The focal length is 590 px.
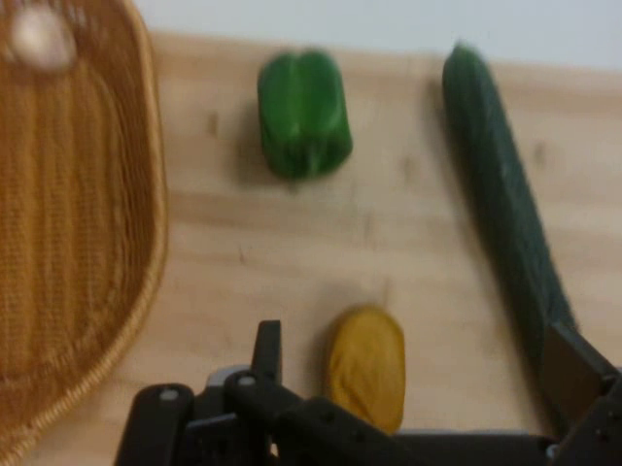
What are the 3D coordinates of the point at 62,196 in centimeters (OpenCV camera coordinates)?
(-18.1, -2.6, 43.1)

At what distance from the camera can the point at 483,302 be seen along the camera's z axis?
1.326 ft

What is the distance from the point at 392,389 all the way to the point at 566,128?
9.25 inches

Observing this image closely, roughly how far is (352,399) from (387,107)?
0.22 m

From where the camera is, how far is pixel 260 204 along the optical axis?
0.43 m

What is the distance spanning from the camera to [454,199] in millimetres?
425

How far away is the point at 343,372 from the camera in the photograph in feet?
1.16

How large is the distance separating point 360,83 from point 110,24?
0.616ft

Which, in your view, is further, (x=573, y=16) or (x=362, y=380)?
(x=573, y=16)

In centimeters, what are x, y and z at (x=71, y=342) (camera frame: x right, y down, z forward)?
(-16.2, 7.5, 40.1)

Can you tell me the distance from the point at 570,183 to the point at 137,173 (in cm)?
30.8

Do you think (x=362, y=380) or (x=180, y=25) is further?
(x=180, y=25)

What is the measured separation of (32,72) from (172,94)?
107 mm

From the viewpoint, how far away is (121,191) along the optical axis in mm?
426

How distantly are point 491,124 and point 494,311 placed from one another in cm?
12.7

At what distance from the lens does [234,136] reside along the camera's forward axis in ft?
1.46

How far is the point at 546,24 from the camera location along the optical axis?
1.501 feet

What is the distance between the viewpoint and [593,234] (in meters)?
0.41

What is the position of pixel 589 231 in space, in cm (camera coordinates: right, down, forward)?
(19.4, -0.1, 41.4)

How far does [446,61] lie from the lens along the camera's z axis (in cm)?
43.4
